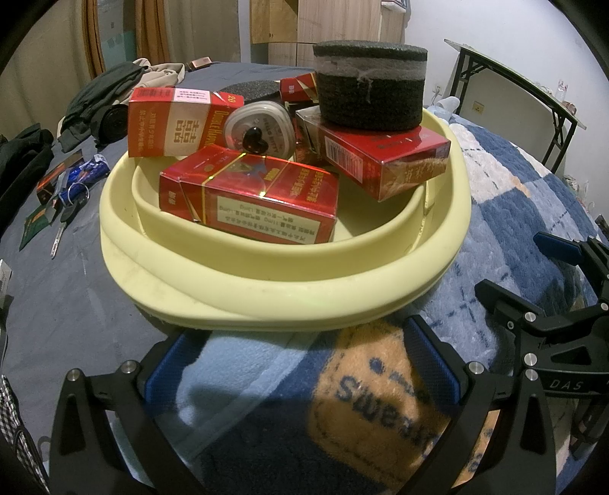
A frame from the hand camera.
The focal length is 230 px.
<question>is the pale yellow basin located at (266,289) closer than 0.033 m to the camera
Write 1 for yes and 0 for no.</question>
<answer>0</answer>
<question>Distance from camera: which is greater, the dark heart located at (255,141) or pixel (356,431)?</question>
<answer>The dark heart located at (255,141).</answer>
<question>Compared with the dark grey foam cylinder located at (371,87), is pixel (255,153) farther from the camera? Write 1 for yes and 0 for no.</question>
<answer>1</answer>
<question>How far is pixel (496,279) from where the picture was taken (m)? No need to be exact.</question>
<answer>~0.11 m.</answer>
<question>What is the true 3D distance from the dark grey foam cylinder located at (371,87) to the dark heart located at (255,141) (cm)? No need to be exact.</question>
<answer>~7 cm.</answer>
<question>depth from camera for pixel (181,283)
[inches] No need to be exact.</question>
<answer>~3 in.</answer>
